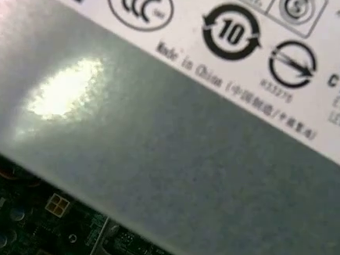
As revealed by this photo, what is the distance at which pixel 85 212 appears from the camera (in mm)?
175

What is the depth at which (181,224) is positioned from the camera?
0.116 ft

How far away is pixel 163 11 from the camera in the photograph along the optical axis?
0.037 m

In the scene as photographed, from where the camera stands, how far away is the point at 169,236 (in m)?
0.035

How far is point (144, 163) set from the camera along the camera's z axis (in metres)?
0.036

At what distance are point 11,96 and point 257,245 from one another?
0.033 m

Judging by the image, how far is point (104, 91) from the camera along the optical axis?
0.120ft

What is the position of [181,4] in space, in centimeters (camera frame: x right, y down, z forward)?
(0.1, -1.5, 3.7)

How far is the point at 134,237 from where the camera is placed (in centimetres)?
17.4

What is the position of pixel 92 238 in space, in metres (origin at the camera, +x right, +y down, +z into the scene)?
(-0.043, 0.062, 0.174)

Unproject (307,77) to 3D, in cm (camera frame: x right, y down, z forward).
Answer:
(1.7, -0.6, 3.7)

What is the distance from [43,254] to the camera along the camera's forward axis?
0.167 m

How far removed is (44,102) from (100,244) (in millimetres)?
155

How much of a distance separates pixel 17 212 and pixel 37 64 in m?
0.155

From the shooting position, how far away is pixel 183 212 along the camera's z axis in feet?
0.116

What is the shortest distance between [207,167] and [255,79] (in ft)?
0.039
